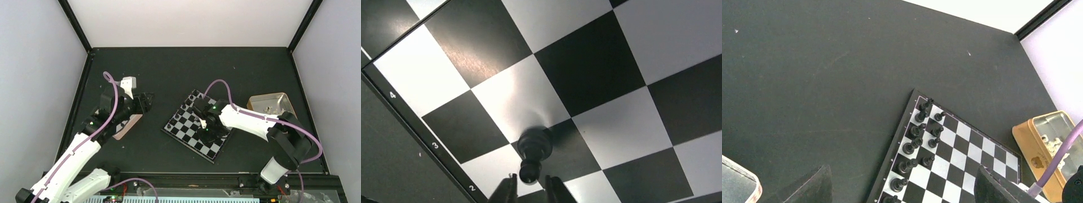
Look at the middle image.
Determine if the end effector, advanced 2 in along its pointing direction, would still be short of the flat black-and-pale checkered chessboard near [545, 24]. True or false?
False

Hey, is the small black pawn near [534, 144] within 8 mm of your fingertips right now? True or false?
False

